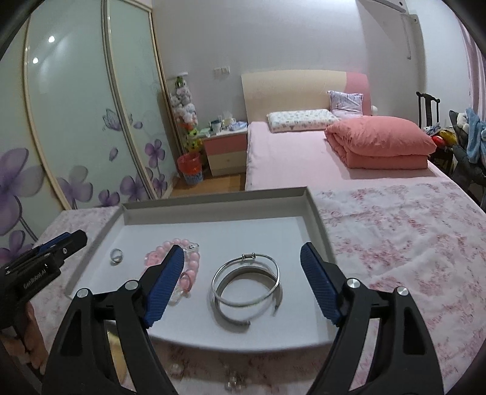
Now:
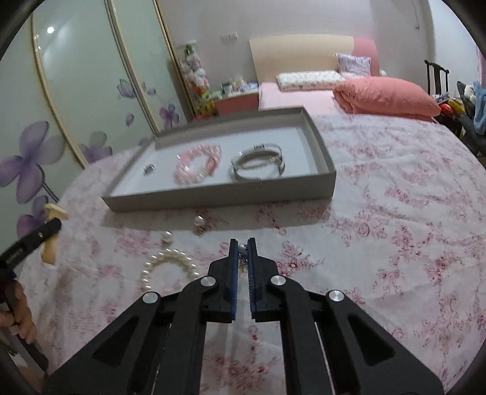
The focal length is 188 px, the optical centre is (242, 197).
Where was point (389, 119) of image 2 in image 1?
[400, 187]
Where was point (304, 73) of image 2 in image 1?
[295, 111]
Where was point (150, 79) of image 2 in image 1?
[138, 111]
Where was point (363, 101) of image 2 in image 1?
[359, 146]
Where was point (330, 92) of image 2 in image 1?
[322, 132]
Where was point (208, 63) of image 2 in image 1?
[198, 97]
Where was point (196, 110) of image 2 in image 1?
[183, 148]
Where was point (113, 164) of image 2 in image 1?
[83, 226]
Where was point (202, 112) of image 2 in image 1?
[189, 150]
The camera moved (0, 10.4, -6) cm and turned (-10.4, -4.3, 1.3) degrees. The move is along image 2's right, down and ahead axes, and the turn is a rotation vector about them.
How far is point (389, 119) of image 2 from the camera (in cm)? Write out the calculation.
In image 1: (400, 187)
Lens distortion: too large to triangulate
Estimated depth ≈ 28.9 cm
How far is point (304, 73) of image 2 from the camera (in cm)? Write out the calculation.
In image 1: (295, 111)
Lens distortion: too large to triangulate
Estimated depth ≈ 154.6 cm
